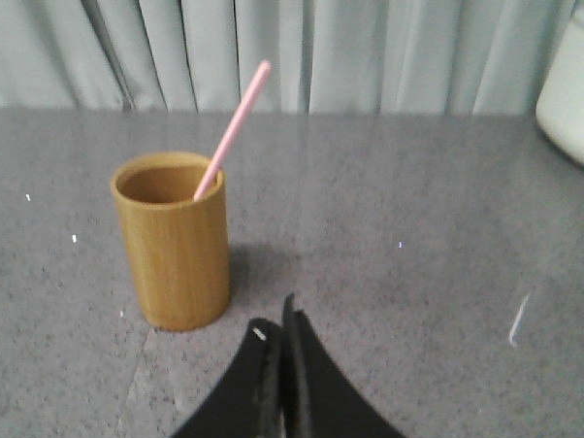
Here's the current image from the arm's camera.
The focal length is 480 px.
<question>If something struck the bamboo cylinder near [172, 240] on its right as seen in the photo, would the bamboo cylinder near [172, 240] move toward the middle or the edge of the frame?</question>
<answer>the edge</answer>
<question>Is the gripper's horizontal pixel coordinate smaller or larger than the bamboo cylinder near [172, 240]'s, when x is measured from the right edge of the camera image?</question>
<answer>smaller</answer>
